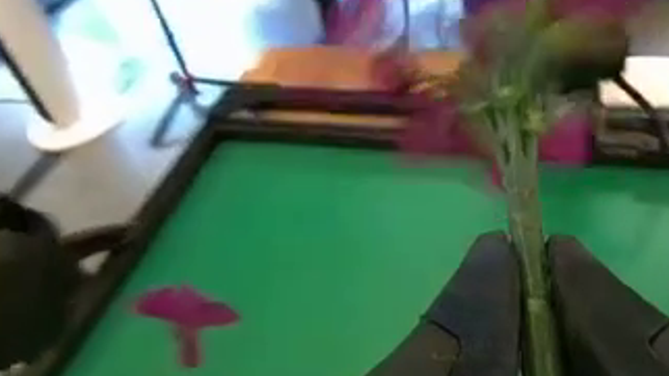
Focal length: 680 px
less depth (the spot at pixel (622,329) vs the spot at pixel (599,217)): spot at pixel (622,329)
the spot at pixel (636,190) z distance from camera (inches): 23
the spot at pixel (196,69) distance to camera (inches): 100
